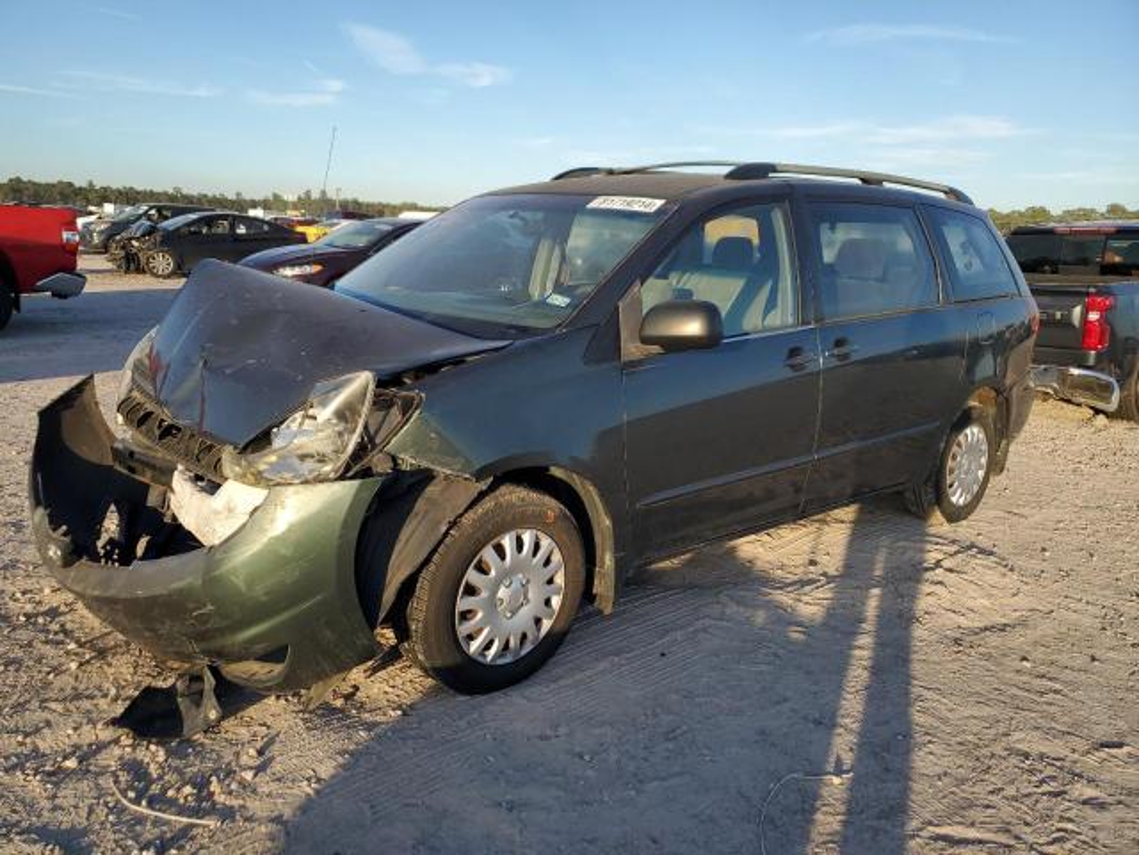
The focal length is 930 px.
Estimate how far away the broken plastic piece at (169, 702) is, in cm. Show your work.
Opposite edges: (111, 724), (219, 684)
True size ≈ 37.3 cm
Size in the image = sqrt((219 - 111)^2 + (724 - 684)^2) = 115 px
Depth = focal length * true size / size in the image = 930 * 37.3 / 115 = 301.6 cm
